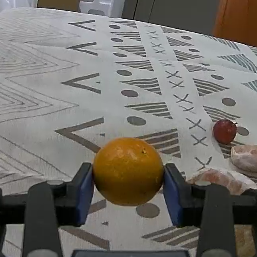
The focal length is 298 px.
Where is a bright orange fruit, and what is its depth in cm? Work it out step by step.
Location: (128, 170)
Edges: (128, 137), (128, 206)
Size in the image = 206 − 137 = 69 px
Physical size ≈ 3.3 cm
Distance from the camera = focal length × physical size ÷ size in the image = 298 × 3.3 ÷ 69 = 14.3 cm
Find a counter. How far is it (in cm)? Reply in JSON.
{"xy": [21, 80], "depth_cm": 30.7}
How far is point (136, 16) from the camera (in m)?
1.717
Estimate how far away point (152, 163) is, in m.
0.136
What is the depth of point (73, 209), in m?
0.096
